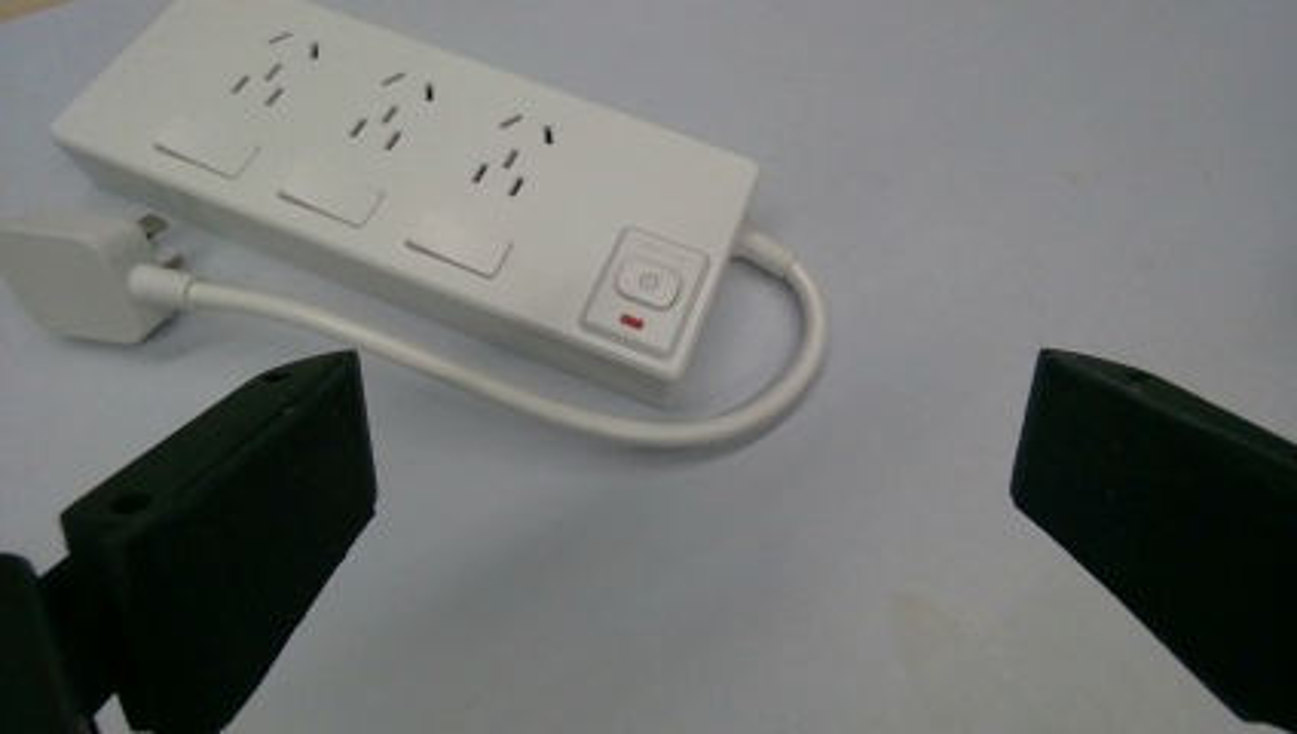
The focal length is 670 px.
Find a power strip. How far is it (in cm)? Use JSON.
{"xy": [414, 169], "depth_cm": 21.2}
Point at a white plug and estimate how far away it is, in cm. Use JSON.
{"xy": [71, 276], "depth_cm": 18.6}
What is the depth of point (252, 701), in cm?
16.9
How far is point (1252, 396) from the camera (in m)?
0.231
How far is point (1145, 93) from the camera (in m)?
0.287
